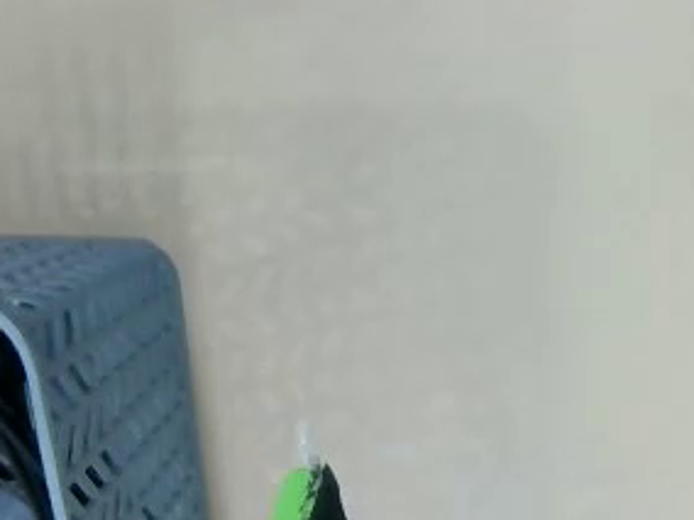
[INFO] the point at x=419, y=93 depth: 33.0cm
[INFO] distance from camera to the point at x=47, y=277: 30.3cm
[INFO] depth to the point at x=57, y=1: 35.4cm
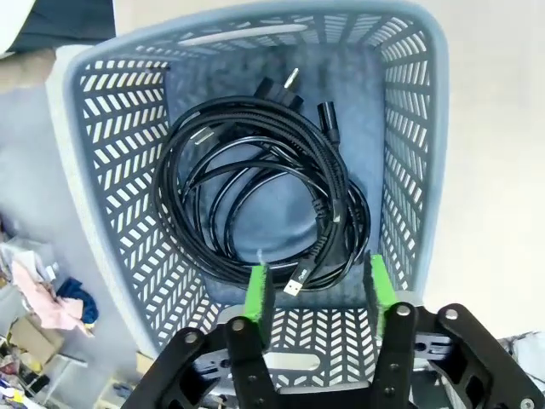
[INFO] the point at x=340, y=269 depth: 26.8cm
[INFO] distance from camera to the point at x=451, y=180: 26.4cm
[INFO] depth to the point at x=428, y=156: 14.8cm
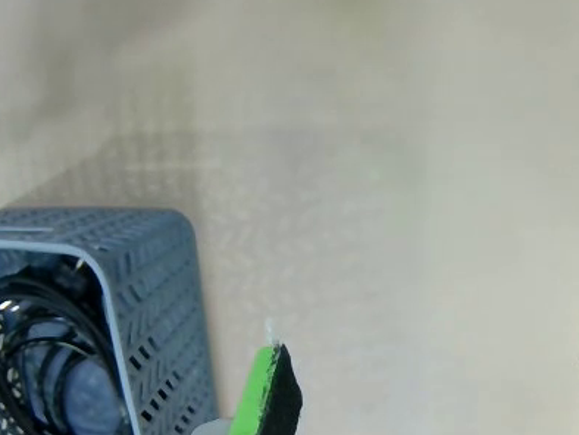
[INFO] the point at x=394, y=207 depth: 33.5cm
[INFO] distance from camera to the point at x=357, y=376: 36.9cm
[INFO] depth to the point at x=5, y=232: 28.8cm
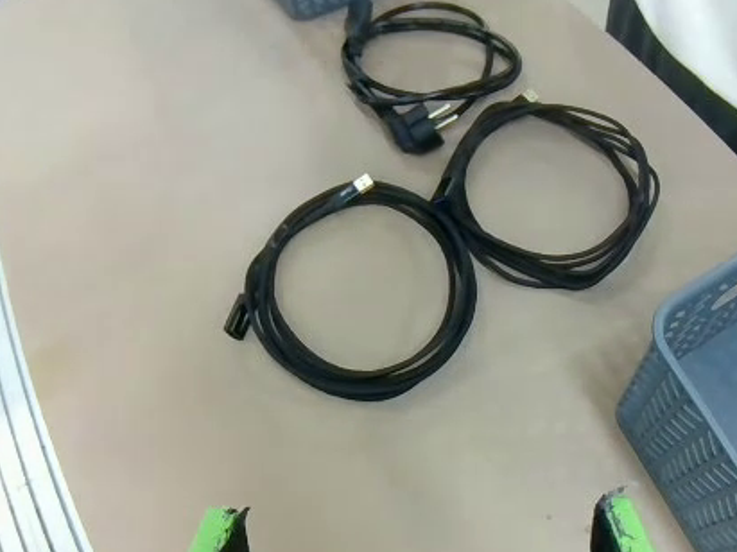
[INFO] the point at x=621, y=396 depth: 38.0cm
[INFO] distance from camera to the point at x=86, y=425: 43.8cm
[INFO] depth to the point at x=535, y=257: 45.0cm
